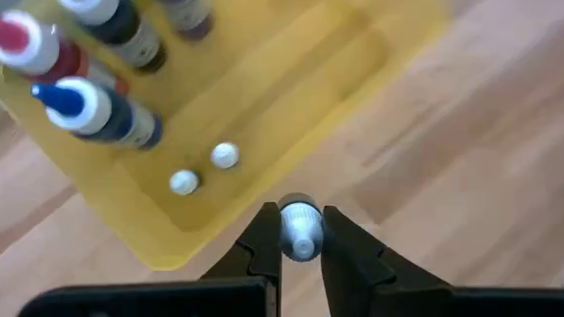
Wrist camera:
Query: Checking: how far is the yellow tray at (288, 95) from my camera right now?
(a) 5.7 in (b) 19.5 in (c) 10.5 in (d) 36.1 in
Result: (c) 10.5 in
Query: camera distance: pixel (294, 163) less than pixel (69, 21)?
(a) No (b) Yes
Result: (a) No
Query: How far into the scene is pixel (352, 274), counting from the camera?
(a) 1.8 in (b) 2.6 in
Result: (b) 2.6 in
